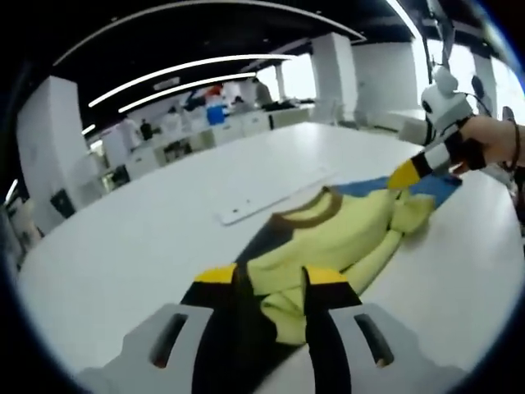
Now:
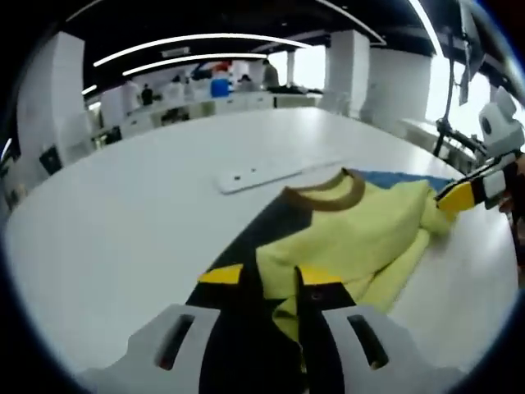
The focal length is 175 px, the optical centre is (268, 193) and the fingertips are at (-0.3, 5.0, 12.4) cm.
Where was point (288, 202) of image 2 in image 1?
[274, 225]
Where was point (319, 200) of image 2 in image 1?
[299, 220]
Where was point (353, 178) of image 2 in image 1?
[331, 194]
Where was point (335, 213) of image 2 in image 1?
[313, 228]
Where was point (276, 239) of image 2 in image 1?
[263, 253]
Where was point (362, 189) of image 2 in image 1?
[339, 202]
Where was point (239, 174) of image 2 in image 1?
[236, 207]
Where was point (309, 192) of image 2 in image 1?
[292, 214]
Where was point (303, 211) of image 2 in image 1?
[286, 230]
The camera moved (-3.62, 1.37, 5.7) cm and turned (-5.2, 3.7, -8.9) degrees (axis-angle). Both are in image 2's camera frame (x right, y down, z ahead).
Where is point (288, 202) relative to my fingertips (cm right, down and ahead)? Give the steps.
In image 1: (274, 225)
Lens distortion: small
Without the rotation = (274, 225) rotated by (5.2, -3.7, 8.9) degrees = (259, 209)
Parallax in x = 259 − 288 = -29 px
Pixels from centre = 259 − 268 = -9 px
Depth = (focal length × move right − pixels from centre × move ahead) ÷ parallax = (175 × (-3.62) − (-9) × 5.7) ÷ (-29) = (-633.5 − (-51.3)) ÷ (-29) = -582.2 ÷ (-29) = 20.1 cm
Right of the camera = (x − centre x) × depth ÷ focal length = (288 − 268) × 20.1 ÷ 175 = 2.3 cm
Down from the camera = (y − centre y) × depth ÷ focal length = (202 − 193) × 20.1 ÷ 175 = 1.0 cm
Offset = (right, down, depth) − fingertips = (2.3, 1.0, 20.1) − (-0.3, 5.0, 12.4) = (2.6, -4.0, 7.7) cm
Would the fingertips close on that exact spot? no
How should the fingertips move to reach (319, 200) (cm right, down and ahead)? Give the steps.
In image 1: (299, 220)
Lens distortion: small
Without the rotation = (299, 220) rotated by (5.2, -3.7, 8.9) degrees = (284, 207)
Parallax in x = 284 − 319 = -35 px
Pixels from centre = 284 − 268 = 16 px
Depth = (focal length × move right − pixels from centre × move ahead) ÷ parallax = (175 × (-3.62) − 16 × 5.7) ÷ (-35) = (-633.5 − 91.2) ÷ (-35) = -724.7 ÷ (-35) = 20.7 cm
Right of the camera ≈ 6.2 cm
Down from the camera ≈ 0.9 cm
Offset = (right, down, depth) − fingertips = (6.2, 0.9, 20.7) − (-0.3, 5.0, 12.4) = (6.5, -4.1, 8.3) cm
Would the fingertips close on that exact spot? no
